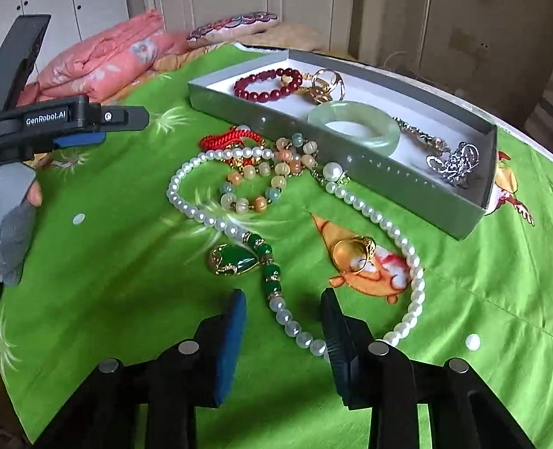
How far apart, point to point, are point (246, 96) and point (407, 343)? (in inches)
approx. 10.4 in

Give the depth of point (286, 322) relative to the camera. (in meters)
approx. 0.117 m

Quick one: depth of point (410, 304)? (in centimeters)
approx. 11.9 cm

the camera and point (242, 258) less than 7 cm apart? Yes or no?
no

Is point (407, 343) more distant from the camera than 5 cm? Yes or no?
yes

